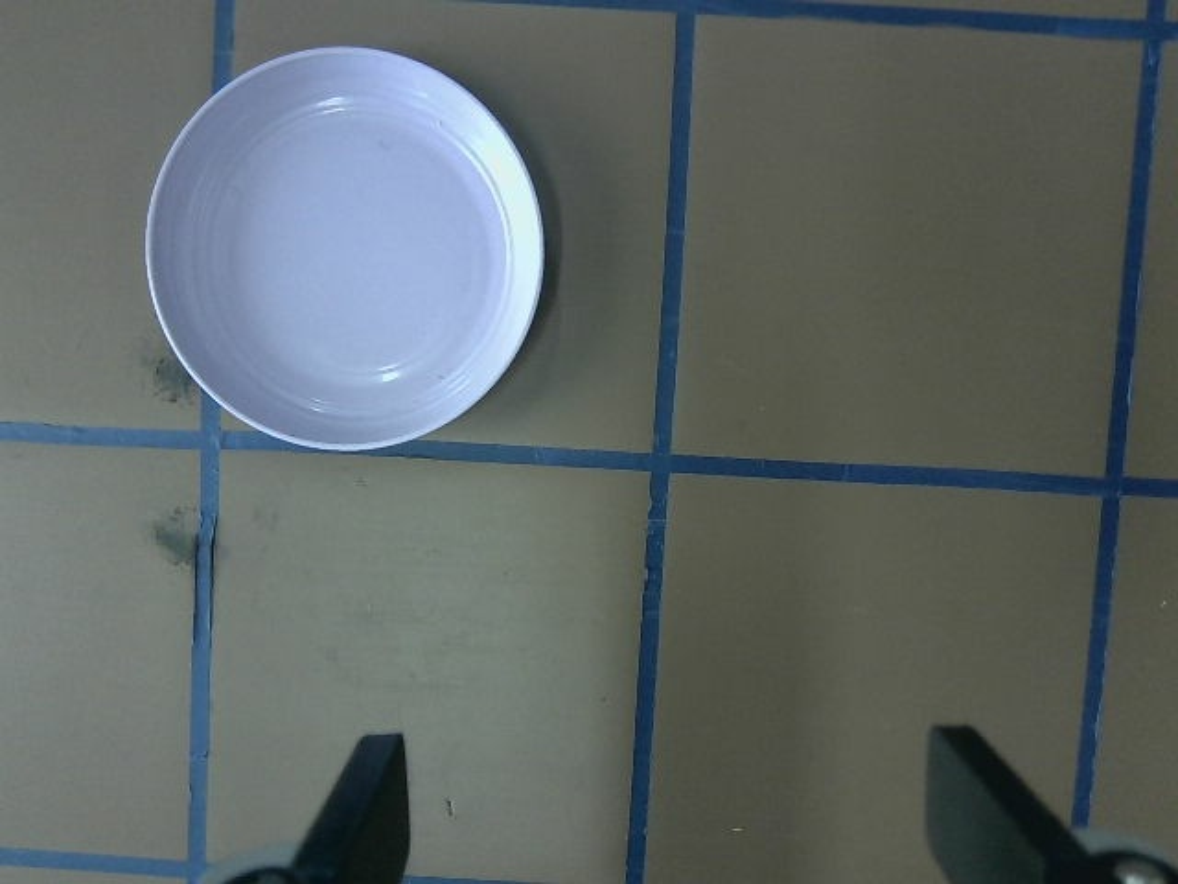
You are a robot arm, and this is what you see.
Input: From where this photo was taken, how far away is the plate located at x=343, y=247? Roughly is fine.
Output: The camera is 45 centimetres from the plate located at x=343, y=247.
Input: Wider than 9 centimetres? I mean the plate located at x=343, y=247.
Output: yes
